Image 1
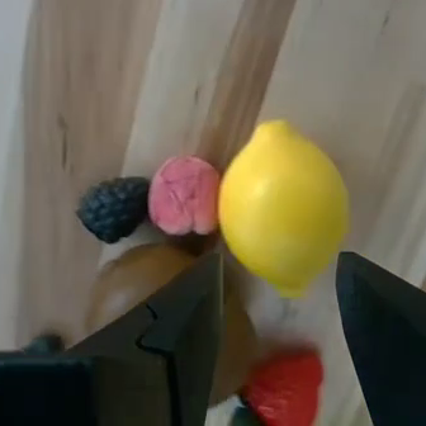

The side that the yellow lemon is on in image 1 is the right.
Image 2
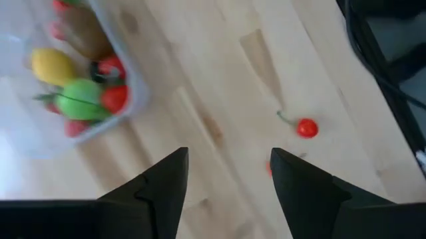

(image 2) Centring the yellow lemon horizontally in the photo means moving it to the right.
